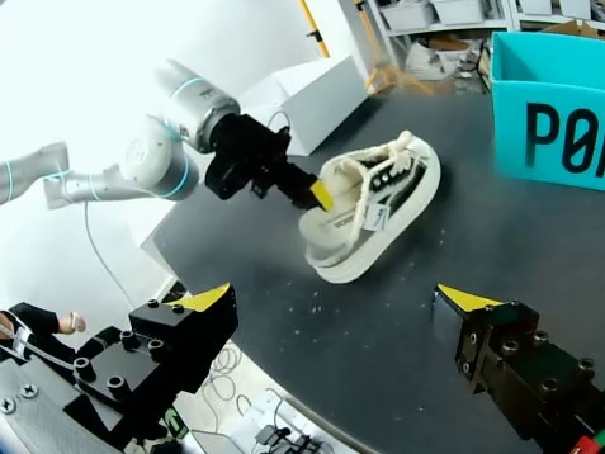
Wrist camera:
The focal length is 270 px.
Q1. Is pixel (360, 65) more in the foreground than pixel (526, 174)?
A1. No

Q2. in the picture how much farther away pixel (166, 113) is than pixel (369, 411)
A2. 0.114 meters

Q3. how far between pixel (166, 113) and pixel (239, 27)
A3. 1.624 meters

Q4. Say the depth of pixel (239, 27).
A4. 1.423 meters

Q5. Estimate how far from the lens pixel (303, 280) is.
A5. 0.375 meters

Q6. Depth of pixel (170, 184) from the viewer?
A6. 0.369 meters

